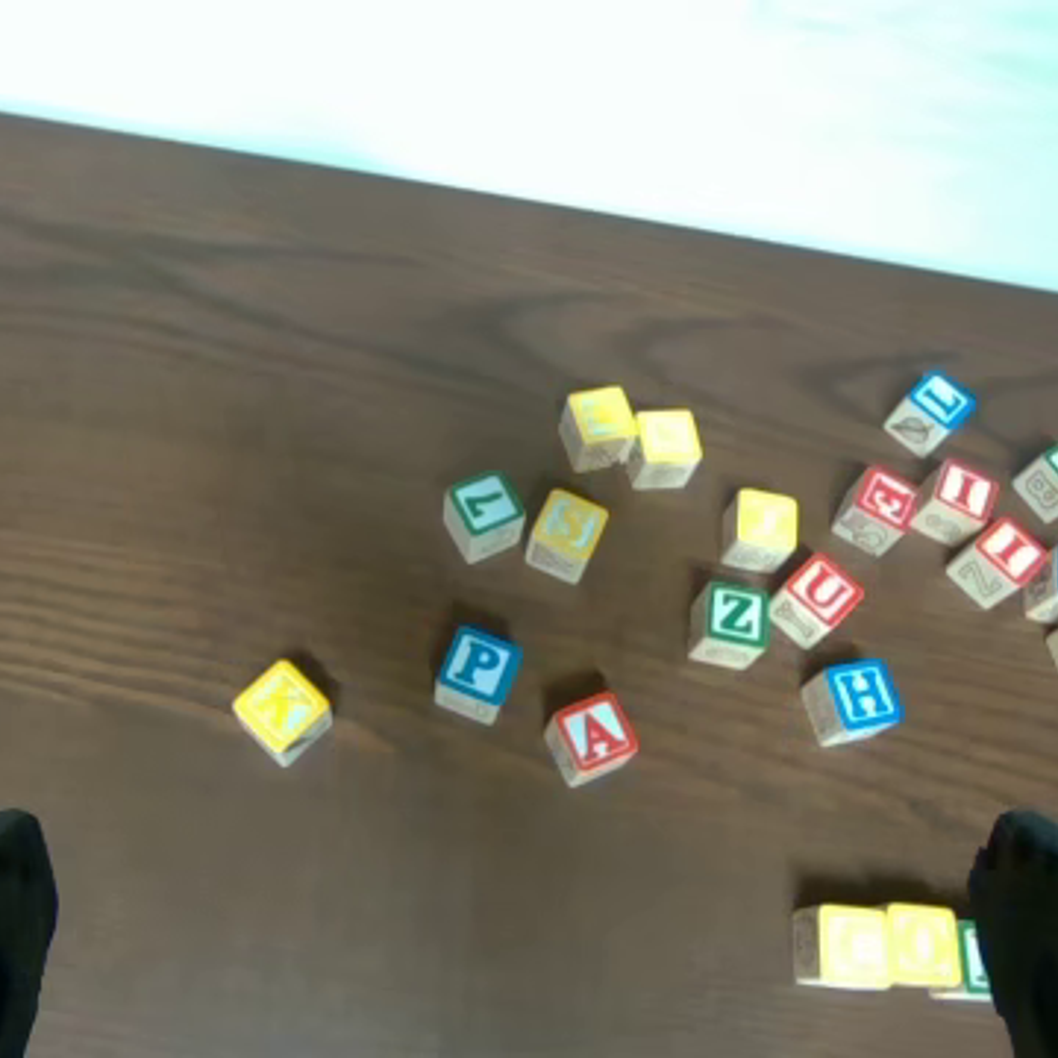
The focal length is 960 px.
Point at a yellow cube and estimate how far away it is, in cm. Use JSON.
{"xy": [921, 927], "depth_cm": 39.5}
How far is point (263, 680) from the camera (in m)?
0.41
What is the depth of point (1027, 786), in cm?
45.9
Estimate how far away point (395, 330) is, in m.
0.54
